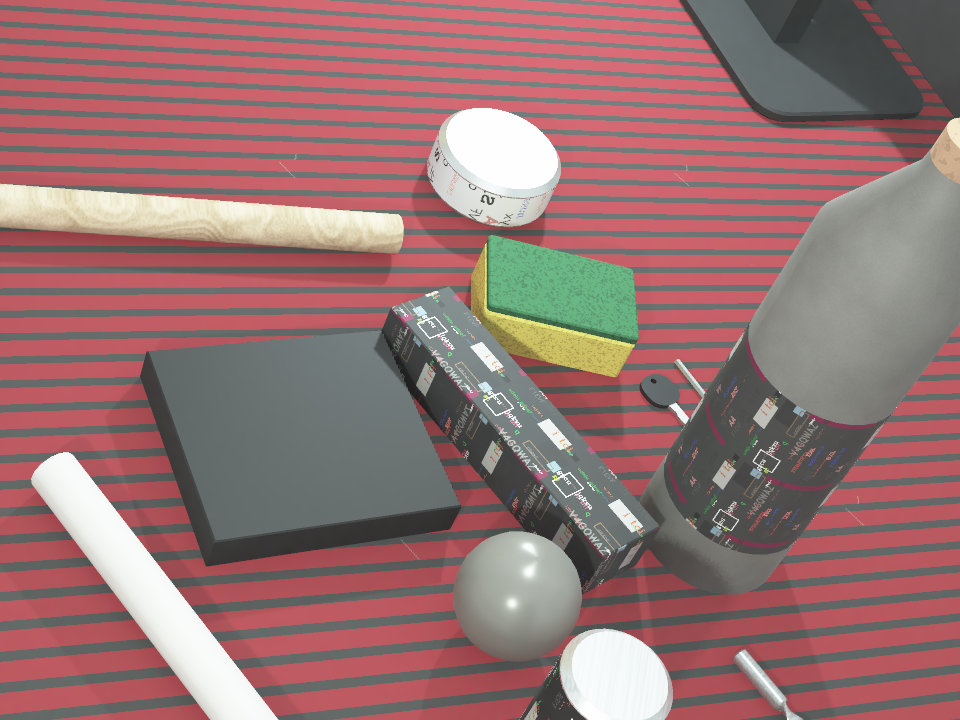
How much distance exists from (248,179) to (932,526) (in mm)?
479

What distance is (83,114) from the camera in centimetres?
108.9

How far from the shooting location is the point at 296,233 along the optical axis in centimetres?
105.0

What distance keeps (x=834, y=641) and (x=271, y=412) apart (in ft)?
1.134

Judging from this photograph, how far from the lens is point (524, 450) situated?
3.162ft

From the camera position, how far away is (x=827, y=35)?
1412 mm

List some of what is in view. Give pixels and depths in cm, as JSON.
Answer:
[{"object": "can", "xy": [493, 167], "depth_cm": 112.5}, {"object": "box", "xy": [296, 445], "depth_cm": 93.6}]

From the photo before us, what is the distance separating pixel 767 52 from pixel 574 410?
0.448 meters

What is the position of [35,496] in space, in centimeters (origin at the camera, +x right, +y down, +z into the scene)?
(-22.7, 7.0, 88.9)

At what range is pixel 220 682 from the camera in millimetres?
823

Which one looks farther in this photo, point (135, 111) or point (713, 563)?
point (135, 111)

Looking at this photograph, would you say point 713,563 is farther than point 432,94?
No

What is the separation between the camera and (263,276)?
104.4 centimetres

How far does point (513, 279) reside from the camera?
3.461ft

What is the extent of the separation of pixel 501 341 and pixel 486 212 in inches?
4.32

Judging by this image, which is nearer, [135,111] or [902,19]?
[135,111]

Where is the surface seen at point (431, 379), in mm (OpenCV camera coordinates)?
(-28, 11, 998)

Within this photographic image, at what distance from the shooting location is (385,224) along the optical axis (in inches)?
42.19
